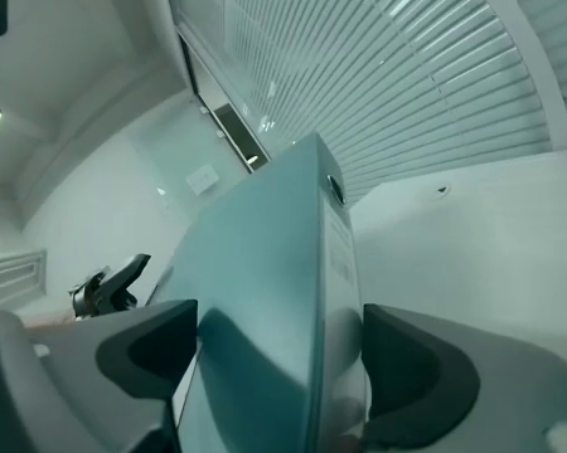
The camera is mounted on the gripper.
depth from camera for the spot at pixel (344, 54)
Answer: 0.315 m, roughly.
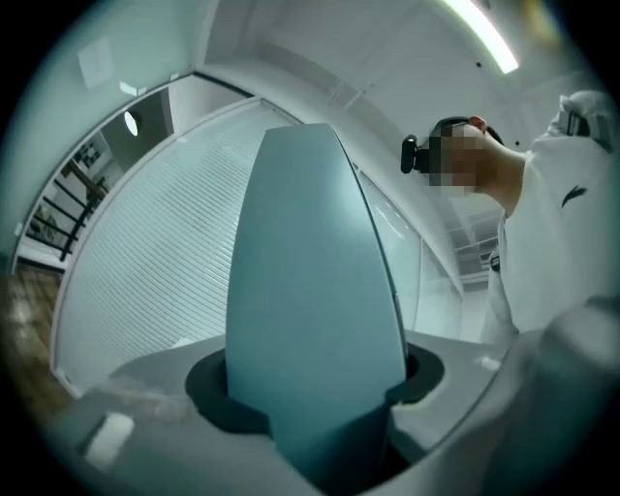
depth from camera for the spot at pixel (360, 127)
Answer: 1.437 m, roughly.
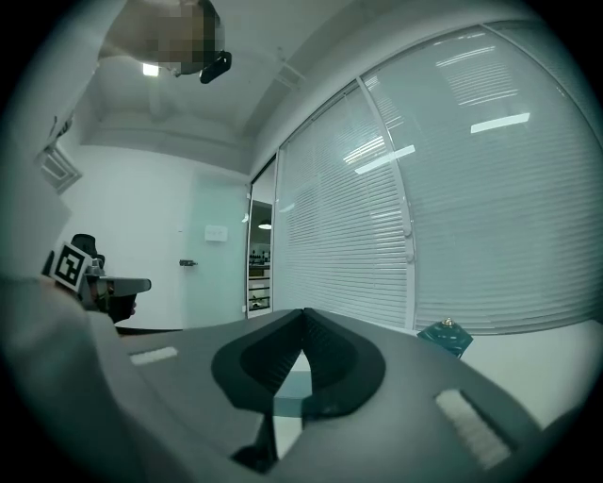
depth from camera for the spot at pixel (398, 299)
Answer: 0.493 m, roughly.
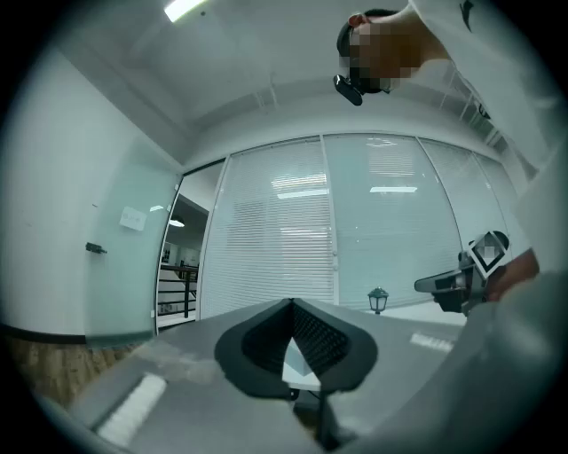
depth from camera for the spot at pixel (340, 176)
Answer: 1.008 m, roughly.
